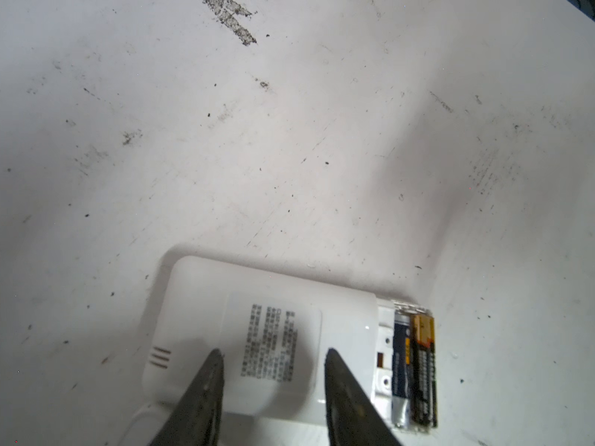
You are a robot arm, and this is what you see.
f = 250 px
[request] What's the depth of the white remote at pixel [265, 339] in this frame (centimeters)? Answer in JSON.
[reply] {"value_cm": 10}
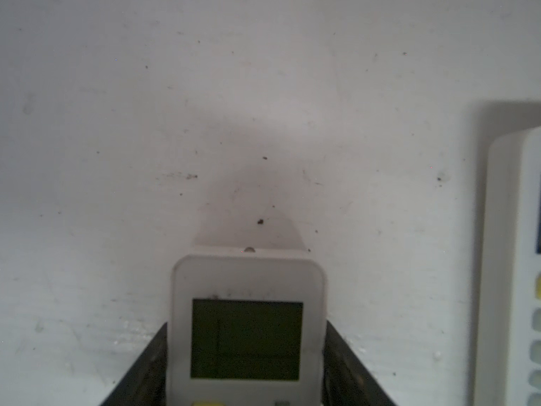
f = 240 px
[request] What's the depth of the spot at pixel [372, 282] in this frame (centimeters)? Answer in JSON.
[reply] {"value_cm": 10}
